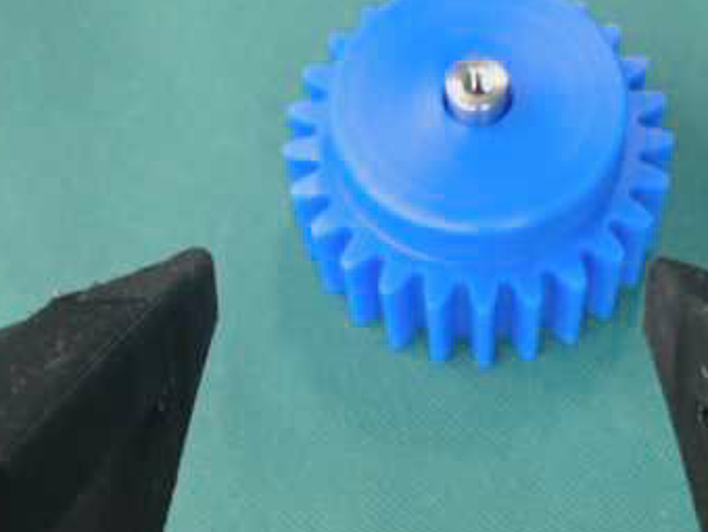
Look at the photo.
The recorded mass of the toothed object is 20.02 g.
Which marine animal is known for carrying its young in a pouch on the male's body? The seahorse.
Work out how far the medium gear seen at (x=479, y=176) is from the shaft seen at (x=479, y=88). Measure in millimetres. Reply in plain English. The real-world distance between the medium gear seen at (x=479, y=176) and the shaft seen at (x=479, y=88) is approximately 17 millimetres.
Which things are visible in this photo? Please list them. A blue gear, a metal shaft and two black gripper fingers.
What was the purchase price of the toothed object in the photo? The photo cannot show its price.
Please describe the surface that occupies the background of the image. A plain green surface.
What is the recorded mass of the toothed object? 20.02 g
